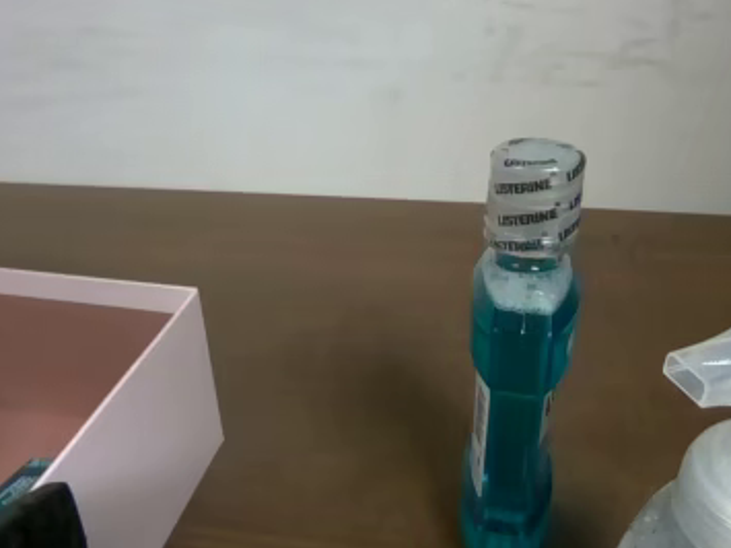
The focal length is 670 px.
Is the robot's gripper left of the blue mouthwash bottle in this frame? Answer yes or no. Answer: Yes
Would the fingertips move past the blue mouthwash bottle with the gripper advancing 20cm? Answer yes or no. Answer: Yes
